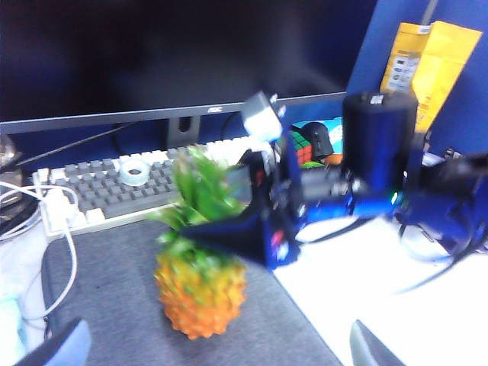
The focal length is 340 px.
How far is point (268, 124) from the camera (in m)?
0.284
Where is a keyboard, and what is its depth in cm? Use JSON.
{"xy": [109, 203], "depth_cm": 53.5}
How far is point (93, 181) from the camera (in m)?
0.559
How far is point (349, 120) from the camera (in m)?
0.298
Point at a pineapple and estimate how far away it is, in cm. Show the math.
Location: (200, 281)
Endpoints: (195, 147), (201, 335)
Size in the image = sqrt((201 - 195)^2 + (335 - 147)^2) = 188 px
Real size ≈ 20.4 cm
Distance = focal length * real size / size in the image = 340 * 20.4 / 188 = 36.9 cm
